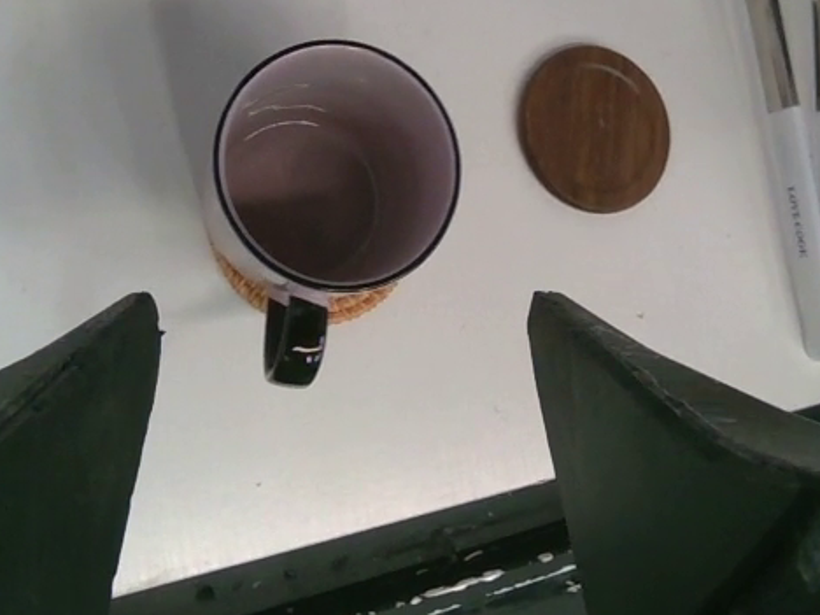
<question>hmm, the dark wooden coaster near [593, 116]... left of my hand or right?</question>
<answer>right</answer>
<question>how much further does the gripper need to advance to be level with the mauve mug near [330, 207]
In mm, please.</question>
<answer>144 mm</answer>
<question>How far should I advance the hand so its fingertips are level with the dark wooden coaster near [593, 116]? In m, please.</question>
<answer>0.213 m</answer>
